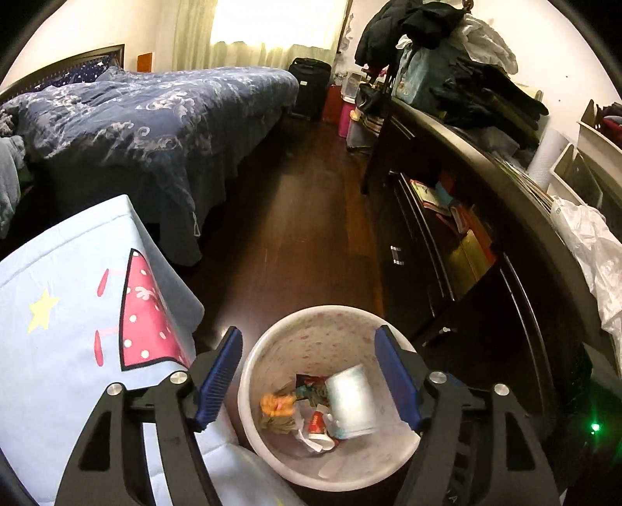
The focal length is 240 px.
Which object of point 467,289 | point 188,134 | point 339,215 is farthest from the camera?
point 339,215

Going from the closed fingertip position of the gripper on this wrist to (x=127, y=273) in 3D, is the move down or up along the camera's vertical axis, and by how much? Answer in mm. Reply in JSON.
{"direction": "up", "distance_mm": 30}

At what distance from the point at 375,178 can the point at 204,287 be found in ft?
3.095

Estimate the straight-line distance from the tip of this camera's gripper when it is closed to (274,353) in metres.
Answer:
0.186

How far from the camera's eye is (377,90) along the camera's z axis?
1221mm

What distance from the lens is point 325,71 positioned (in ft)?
6.161

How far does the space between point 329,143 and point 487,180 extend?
1.792 metres

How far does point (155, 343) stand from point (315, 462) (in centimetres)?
34.6

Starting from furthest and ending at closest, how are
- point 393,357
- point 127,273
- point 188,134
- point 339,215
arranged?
point 339,215
point 188,134
point 127,273
point 393,357

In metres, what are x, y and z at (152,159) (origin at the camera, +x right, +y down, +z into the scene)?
(-0.294, -0.205, 0.348)

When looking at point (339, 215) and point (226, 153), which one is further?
point (339, 215)

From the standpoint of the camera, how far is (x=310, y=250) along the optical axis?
94.8cm

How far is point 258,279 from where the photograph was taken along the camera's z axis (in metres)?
0.806

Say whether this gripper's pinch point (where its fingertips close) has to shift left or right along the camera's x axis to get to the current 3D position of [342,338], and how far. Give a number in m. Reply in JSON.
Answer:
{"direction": "right", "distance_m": 0.052}

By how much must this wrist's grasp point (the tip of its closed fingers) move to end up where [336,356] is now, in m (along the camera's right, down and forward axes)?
(0.049, 0.111, 0.242)

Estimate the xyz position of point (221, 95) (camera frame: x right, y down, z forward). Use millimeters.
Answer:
(-236, -475, 501)

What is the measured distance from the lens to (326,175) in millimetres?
1432

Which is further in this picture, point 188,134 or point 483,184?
point 188,134

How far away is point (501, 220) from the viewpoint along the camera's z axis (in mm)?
312

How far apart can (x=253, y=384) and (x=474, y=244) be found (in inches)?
24.03

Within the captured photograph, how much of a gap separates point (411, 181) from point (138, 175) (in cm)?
84.2

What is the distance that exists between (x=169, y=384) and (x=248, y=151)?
46.81 inches

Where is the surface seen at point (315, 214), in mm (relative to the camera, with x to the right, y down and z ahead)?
(40, -253, 1120)

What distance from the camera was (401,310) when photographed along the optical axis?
2.185 ft

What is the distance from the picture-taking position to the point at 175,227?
536mm

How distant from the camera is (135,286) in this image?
166 mm
